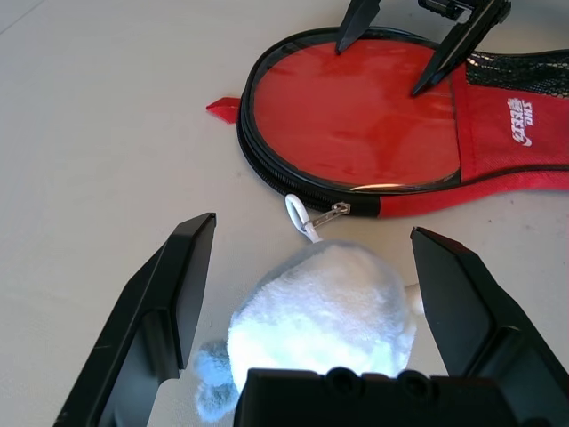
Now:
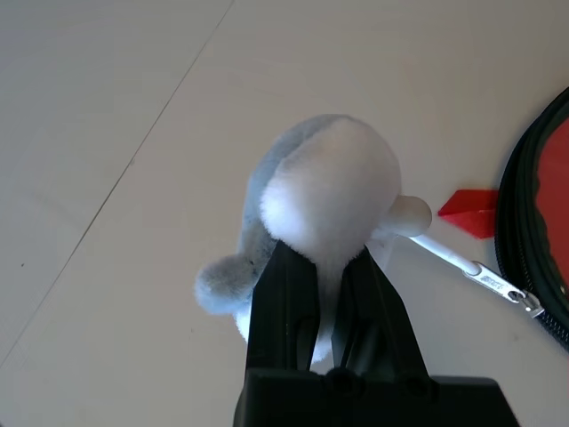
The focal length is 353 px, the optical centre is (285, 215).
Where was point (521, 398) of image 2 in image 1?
[222, 204]
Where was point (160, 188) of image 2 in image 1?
out of view
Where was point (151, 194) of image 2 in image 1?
out of view
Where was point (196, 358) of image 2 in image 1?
out of view
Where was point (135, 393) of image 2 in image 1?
out of view
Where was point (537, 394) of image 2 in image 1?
[231, 201]
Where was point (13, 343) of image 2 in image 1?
out of view
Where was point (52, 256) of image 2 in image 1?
out of view
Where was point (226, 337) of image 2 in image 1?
[23, 190]
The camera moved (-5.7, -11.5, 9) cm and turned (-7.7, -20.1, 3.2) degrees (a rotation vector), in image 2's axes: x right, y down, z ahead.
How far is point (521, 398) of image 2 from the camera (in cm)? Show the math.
Match in image 1: (222, 204)
Lens distortion: small
Corrected for the turn = (222, 204) rotated by (7.7, 20.1, -3.2) degrees = (345, 156)
Parallax in y = 156 - 398 = -242 px
Pixels from centre = 156 - 215 = -59 px
Depth = (focal length · move down - pixels from centre · move ahead) / parallax = (353 · (-11.5) - (-59) · 9) / (-242) = (-4059.5 - (-531)) / (-242) = -3528.5 / (-242) = 14.6 cm
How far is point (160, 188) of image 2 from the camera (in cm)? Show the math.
Match in image 1: out of view, so can't triangulate
Estimated depth ≈ 25.2 cm
